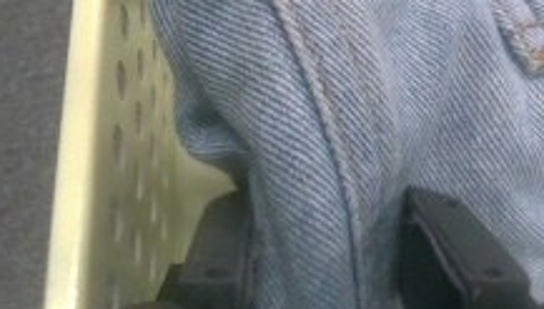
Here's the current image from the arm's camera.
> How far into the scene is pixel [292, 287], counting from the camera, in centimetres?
Close to 8.4 centimetres.
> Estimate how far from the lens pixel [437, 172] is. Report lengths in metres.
Roughly 0.104 metres from the viewpoint.
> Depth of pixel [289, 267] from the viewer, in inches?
3.3 inches from the camera.
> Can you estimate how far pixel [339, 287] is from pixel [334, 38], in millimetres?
They're about 39 millimetres apart.
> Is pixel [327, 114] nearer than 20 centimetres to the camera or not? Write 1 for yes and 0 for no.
1
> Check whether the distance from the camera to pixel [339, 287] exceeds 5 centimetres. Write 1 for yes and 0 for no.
1
